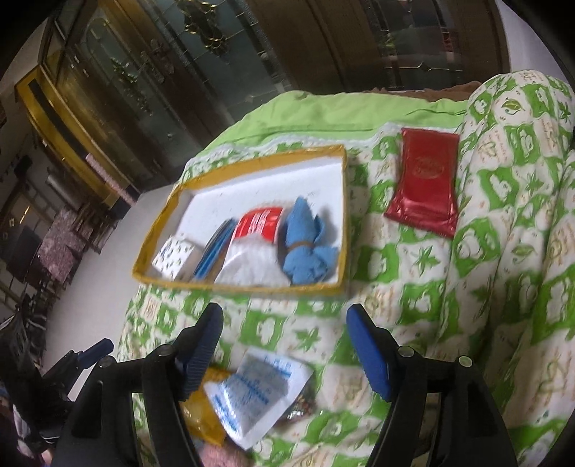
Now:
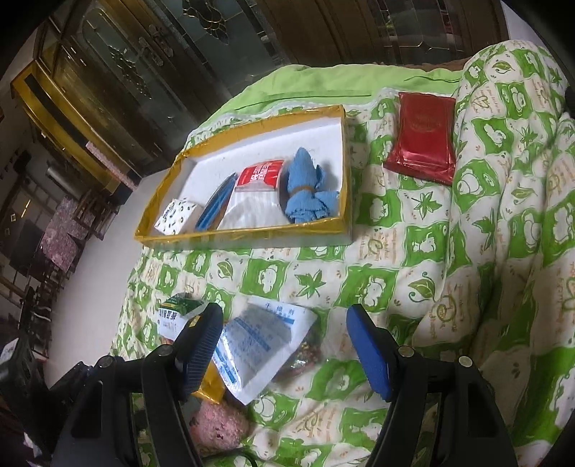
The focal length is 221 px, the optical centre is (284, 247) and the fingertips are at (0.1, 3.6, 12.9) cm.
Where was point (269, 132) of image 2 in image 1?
[267, 170]
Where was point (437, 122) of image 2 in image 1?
[440, 165]
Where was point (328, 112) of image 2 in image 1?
[328, 152]
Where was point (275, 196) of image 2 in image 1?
[273, 252]
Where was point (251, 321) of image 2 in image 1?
[250, 377]
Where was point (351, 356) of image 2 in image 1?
[343, 407]
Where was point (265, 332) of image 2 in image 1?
[264, 387]
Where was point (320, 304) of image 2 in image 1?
[315, 359]
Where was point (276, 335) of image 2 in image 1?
[274, 389]
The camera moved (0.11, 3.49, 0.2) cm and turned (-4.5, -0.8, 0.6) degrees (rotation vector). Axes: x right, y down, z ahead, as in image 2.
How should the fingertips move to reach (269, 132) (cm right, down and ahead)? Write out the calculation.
In image 1: (267, 170)
Lens distortion: too large to triangulate
Depth ≈ 29.6 cm
Right of the camera ≈ -2.2 cm
Down from the camera ≈ -17.2 cm
Offset = (right, down, depth) - fingertips = (-2.2, -17.2, 29.6) - (0.1, 3.6, 12.9) = (-2.3, -20.8, 16.7) cm
Between the fingers? no
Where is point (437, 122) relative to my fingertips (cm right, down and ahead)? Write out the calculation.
In image 1: (440, 165)
Lens distortion: too large to triangulate
Depth ≈ 17.4 cm
Right of the camera ≈ 17.4 cm
Down from the camera ≈ -14.2 cm
Offset = (right, down, depth) - fingertips = (17.4, -14.2, 17.4) - (0.1, 3.6, 12.9) = (17.3, -17.8, 4.5) cm
Between the fingers? no
